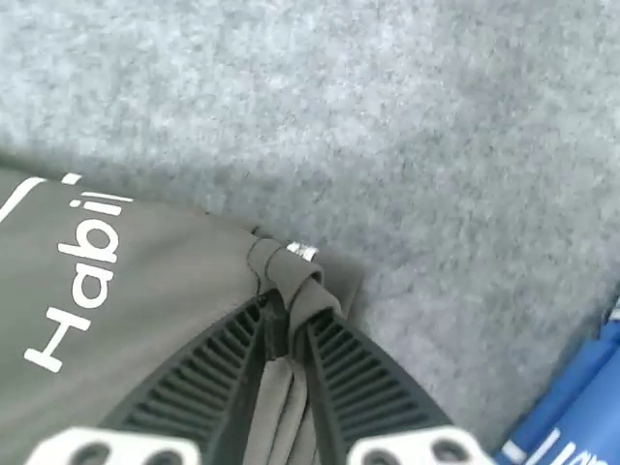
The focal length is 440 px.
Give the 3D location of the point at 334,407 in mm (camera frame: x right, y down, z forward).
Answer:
(3, 35, 88)

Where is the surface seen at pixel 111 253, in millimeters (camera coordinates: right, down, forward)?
(-68, 7, 144)

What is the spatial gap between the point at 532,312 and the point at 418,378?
0.175ft

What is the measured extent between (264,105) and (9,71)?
9.6 cm

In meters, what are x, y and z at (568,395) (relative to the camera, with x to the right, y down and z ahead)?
(0.092, 0.060, 0.162)

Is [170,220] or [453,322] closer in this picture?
[170,220]

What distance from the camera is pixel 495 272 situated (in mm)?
176

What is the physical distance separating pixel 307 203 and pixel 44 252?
0.300ft

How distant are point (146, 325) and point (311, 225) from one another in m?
0.069

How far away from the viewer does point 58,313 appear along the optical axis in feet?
0.476

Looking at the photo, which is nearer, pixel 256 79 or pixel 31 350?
pixel 31 350

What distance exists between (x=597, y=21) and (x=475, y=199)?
8.7 centimetres

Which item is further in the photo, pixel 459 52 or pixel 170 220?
pixel 459 52

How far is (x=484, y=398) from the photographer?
0.177 m

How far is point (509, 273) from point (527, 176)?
0.129 feet

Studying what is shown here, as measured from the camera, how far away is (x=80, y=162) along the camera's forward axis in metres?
0.165

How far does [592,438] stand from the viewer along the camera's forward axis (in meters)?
0.158

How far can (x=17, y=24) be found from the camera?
0.162 metres

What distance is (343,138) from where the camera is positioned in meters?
0.170

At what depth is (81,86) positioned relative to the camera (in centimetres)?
16.4

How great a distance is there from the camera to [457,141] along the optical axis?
17.3 cm
